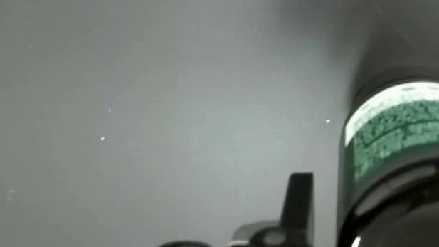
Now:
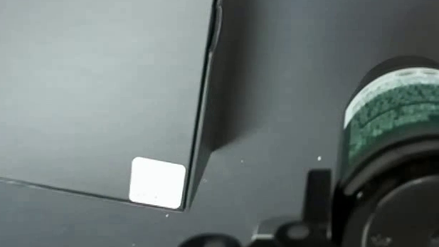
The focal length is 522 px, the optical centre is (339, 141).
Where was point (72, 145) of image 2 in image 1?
out of view
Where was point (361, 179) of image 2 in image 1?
moved
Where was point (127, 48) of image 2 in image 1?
out of view
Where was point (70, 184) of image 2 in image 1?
out of view
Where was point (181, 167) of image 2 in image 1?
out of view
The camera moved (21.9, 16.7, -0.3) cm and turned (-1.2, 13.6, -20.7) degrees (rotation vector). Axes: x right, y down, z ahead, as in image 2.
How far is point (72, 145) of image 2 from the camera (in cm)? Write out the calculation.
Match in image 1: out of view, so can't triangulate
Depth ≈ 26.0 cm
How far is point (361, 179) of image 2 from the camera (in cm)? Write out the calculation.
Match in image 1: it moved, so can't triangulate
Depth ≈ 14.9 cm
